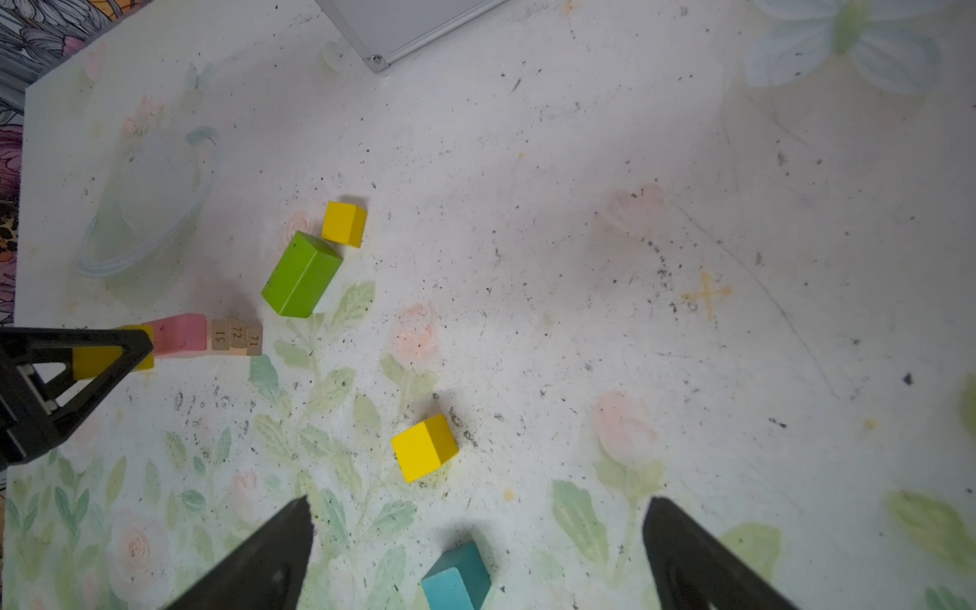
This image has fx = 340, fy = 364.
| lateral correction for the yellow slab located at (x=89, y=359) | left |
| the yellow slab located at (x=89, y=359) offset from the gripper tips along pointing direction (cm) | 15 |
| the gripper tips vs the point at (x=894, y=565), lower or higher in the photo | higher |
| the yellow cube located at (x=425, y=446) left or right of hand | left |
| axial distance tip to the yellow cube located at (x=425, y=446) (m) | 0.11 |
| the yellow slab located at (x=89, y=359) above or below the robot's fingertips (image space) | above |
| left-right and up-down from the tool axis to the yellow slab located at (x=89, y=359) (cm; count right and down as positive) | (-27, 4) |
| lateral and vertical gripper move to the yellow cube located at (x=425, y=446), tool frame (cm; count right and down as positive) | (-3, 8) |
